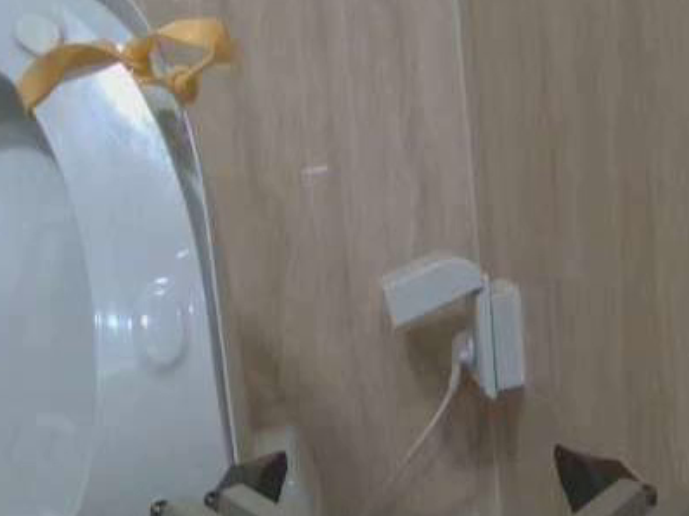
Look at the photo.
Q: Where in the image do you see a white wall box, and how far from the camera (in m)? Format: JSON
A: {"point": [508, 336], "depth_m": 0.63}
